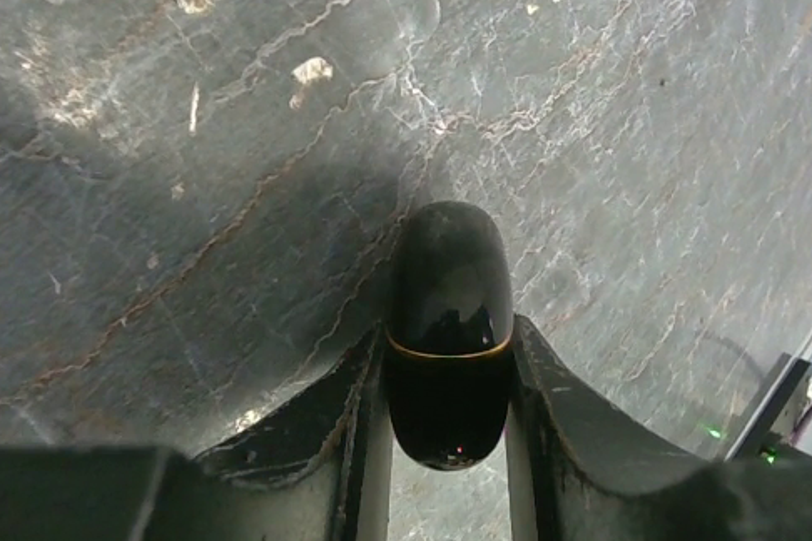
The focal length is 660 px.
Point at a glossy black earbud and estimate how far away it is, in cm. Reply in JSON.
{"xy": [446, 368], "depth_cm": 11.9}
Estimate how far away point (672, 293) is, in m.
0.277
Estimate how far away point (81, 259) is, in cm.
9.9
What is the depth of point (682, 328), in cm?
29.8
